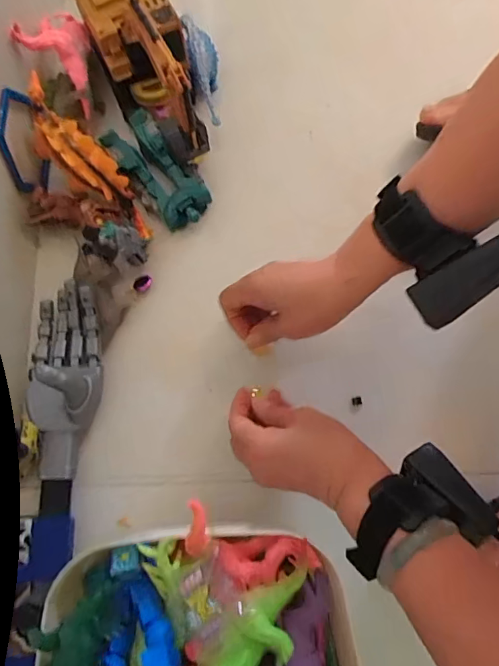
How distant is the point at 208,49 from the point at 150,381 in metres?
0.37

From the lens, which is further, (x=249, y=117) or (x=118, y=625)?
(x=249, y=117)

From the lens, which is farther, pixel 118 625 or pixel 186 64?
pixel 186 64

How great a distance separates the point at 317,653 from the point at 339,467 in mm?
130

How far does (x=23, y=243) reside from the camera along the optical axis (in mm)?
475

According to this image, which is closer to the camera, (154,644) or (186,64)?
(154,644)

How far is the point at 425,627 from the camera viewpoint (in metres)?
0.25

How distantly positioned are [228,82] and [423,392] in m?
0.41

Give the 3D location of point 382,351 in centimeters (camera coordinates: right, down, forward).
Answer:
(14.1, 2.0, 48.8)

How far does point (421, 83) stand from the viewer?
20.35 inches

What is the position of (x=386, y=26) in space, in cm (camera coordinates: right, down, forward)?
(16.5, -36.9, 55.6)

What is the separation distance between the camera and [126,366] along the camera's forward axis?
1.509ft

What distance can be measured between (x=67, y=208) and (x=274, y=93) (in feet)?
0.89

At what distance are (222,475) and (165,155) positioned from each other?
33.0 cm

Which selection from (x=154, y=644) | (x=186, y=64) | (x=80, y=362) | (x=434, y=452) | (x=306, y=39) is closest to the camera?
(x=154, y=644)

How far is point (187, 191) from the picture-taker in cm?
47.7

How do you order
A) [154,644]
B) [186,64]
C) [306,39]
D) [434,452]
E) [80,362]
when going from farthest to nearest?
[306,39], [186,64], [80,362], [434,452], [154,644]

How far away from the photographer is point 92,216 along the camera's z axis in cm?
46.4

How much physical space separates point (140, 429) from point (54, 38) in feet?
1.34

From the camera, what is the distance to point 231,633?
0.944 feet

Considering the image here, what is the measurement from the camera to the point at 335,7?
57.6 cm

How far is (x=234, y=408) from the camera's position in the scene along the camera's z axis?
0.39 m

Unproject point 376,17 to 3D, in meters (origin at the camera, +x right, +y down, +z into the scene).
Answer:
(0.155, -0.386, 0.565)
